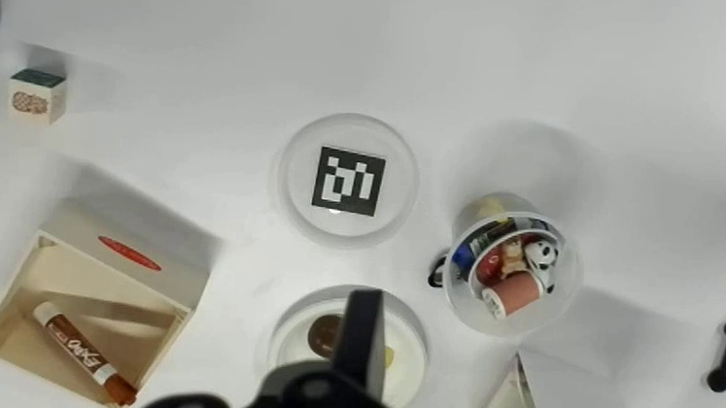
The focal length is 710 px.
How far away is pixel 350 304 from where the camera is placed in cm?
14.7

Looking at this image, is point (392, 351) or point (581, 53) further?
point (392, 351)

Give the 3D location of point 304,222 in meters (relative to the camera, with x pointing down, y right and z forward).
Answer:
(0.017, -0.050, 0.637)

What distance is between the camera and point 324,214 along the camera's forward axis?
0.63 metres

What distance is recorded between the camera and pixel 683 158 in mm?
607

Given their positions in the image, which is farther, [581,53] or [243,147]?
[243,147]

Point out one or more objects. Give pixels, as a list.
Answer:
- clear round lid (348, 180)

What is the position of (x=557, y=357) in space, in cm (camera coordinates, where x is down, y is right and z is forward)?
(15.4, 19.5, 69.4)

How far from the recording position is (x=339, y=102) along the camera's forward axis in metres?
0.59

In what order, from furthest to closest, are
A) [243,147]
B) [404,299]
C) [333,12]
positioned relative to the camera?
[404,299] → [243,147] → [333,12]

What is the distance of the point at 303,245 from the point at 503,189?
185 mm

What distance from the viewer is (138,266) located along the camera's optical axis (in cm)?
60.4

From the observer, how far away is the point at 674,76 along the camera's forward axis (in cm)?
57.8

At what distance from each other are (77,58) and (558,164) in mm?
399

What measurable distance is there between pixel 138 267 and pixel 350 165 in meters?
0.19

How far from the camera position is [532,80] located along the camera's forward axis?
582mm

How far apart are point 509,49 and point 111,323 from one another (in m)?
0.43

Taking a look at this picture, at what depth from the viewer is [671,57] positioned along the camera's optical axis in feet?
1.88
